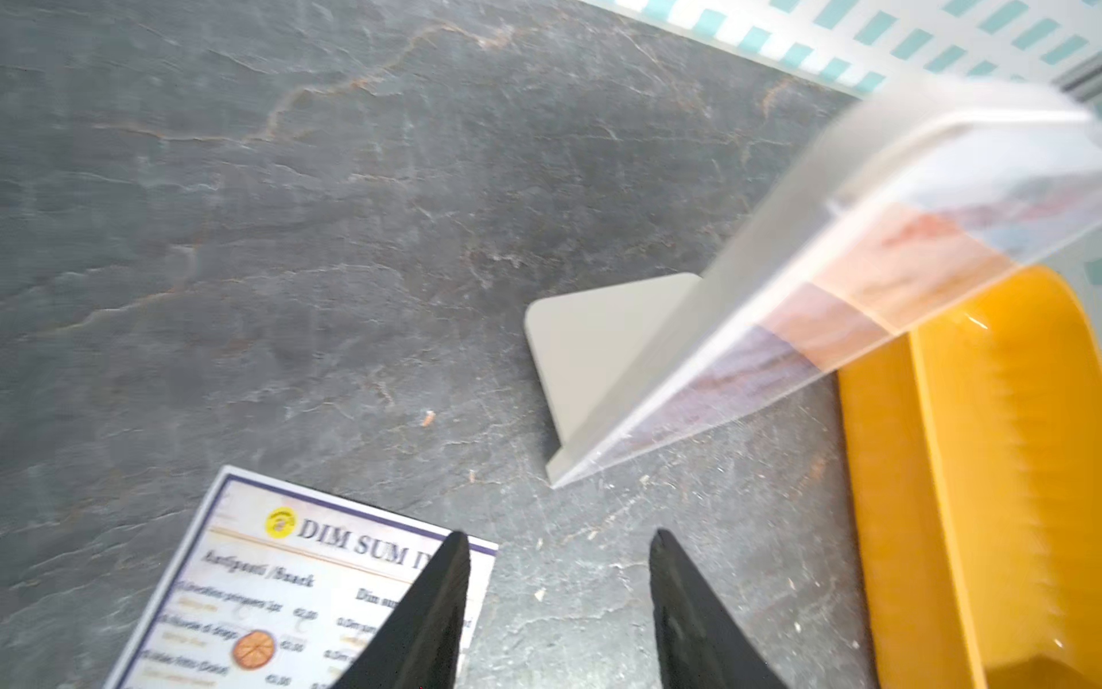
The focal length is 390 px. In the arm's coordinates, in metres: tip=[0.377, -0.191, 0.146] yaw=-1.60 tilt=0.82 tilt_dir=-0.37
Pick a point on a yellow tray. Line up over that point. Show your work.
Yellow tray: pixel (864, 507)
Where the gripper would land: (474, 498)
Gap right in the image ≈ 0.283 m
Gap up in the image ≈ -0.014 m
Image right, in the arm's axes = (cos(yaw), sin(yaw)) = (cos(-1.60), sin(-1.60)) = (-0.029, -1.000)
Image up, in the arm's axes = (-sin(yaw), cos(yaw)) = (1.000, -0.029)
Move = gap right × image right + gap up × image up = 0.283 × (-0.029, -1.000) + (-0.014) × (1.000, -0.029) = (-0.022, -0.283) m
Goal = tip + move = (0.377, -0.191) + (-0.022, -0.283) = (0.355, -0.474) m
Length of the move = √((-0.022)² + (-0.283)²) = 0.284 m
Lined up to begin with (within 0.02 m)? 0.284 ≥ 0.02, so no
